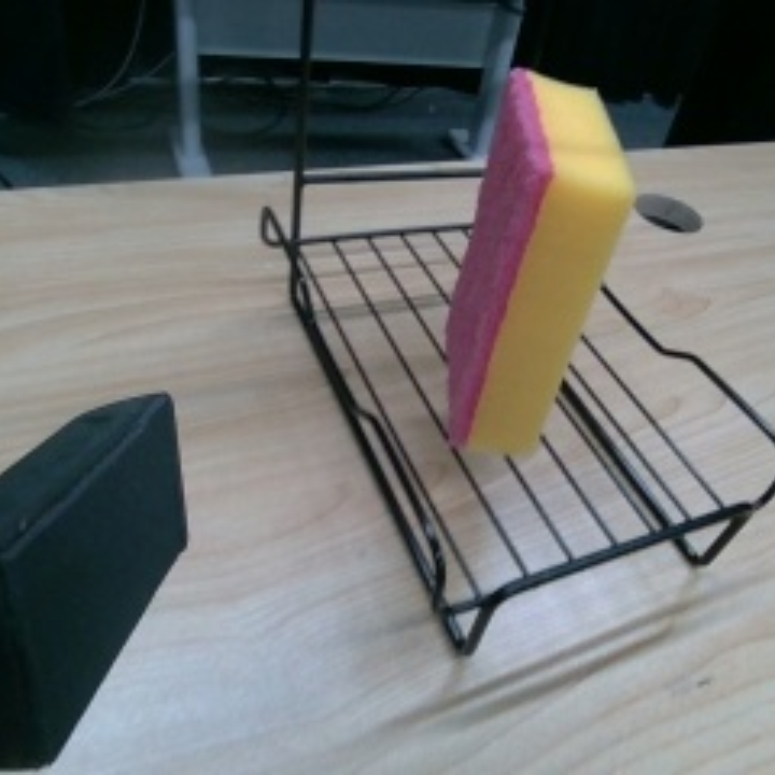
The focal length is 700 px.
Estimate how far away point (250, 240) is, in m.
0.376
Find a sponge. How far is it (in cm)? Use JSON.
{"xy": [540, 263], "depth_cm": 19.2}
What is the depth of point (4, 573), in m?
0.060
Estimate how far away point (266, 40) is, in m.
1.600
